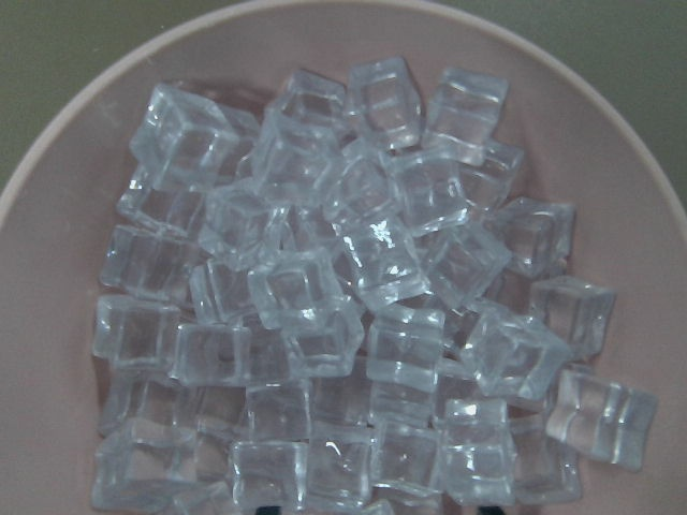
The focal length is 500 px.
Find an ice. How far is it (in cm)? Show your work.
Position in the image: (382, 101)
Endpoints: (374, 62), (391, 149)
Span in pixels = √((391 - 374)² + (149 - 62)²) = 89 px
True span ≈ 2.8 cm
Distance from the camera = focal length · true span / span in pixels = 500 · 2.8 / 89 = 15.7 cm
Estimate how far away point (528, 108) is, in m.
0.159
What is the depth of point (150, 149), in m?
0.150
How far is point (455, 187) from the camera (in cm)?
16.5
